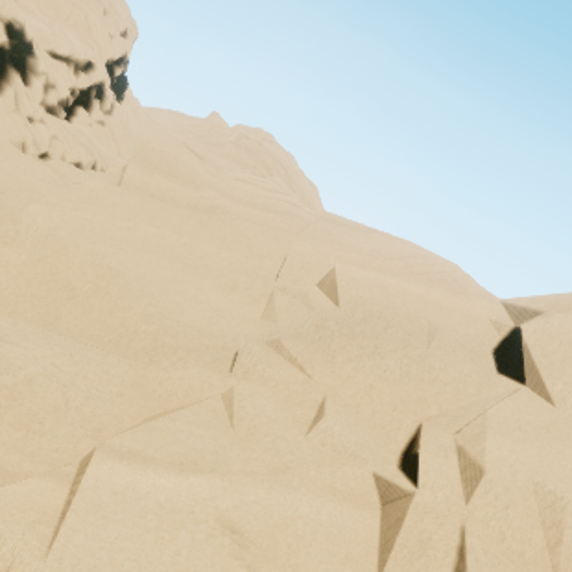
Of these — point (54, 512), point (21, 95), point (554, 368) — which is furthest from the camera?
point (21, 95)

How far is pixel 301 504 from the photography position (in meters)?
2.71

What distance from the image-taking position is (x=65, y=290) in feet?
14.2

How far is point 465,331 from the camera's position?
4185 mm

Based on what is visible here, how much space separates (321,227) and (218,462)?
3210mm

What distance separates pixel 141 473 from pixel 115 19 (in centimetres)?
6013

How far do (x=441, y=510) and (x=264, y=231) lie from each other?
11.7 feet

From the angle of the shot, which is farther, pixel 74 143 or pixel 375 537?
pixel 74 143

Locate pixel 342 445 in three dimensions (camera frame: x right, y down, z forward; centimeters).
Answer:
(32, 87, 311)

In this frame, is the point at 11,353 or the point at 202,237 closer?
the point at 11,353

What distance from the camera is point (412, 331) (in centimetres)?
391

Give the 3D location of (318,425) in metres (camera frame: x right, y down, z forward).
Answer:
(0.19, 0.78, 3.21)

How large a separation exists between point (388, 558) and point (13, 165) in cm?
517

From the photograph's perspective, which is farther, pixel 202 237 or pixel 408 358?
pixel 202 237

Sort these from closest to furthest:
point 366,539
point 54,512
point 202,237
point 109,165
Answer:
point 54,512
point 366,539
point 202,237
point 109,165

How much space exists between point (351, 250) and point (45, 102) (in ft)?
131

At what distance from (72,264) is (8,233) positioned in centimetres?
86

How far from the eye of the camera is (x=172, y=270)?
15.0 feet

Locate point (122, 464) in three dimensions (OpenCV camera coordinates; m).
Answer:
(-0.68, 0.77, 2.59)

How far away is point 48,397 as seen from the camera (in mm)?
3088

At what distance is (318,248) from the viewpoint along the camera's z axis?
16.9 ft

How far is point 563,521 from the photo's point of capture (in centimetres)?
247

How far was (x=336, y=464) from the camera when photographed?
299 cm
